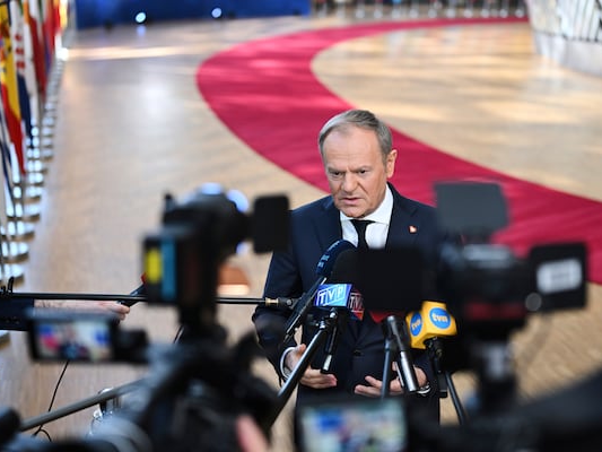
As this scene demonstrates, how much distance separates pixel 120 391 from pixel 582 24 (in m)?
25.8

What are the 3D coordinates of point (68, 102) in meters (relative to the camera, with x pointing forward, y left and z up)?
(24.26, 2.68, 1.43)

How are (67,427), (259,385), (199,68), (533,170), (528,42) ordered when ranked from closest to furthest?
(259,385), (67,427), (533,170), (199,68), (528,42)

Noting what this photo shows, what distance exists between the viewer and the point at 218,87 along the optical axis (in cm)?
2639

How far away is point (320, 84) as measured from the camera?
87.2 ft

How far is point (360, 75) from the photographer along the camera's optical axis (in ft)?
92.2

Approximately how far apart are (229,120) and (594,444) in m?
20.0

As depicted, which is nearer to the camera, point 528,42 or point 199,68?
point 199,68

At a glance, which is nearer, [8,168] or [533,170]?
[8,168]

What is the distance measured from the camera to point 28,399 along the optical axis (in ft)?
29.3

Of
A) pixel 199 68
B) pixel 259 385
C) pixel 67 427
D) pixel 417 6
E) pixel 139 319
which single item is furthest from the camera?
pixel 417 6

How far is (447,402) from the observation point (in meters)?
8.76

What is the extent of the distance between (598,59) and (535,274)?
2695 centimetres

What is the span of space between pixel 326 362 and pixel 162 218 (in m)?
1.75

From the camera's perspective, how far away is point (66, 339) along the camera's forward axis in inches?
110

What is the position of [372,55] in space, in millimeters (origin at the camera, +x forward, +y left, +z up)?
(32604, -1103, 2636)

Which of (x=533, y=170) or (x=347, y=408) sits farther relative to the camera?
(x=533, y=170)

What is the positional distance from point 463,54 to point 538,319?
2243cm

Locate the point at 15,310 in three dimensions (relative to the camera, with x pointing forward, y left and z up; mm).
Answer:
(5225, 710, -209)

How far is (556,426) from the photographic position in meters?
2.27

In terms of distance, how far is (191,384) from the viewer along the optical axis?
8.23ft

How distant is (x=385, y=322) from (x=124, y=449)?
1.69 meters

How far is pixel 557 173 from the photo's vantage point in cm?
1741
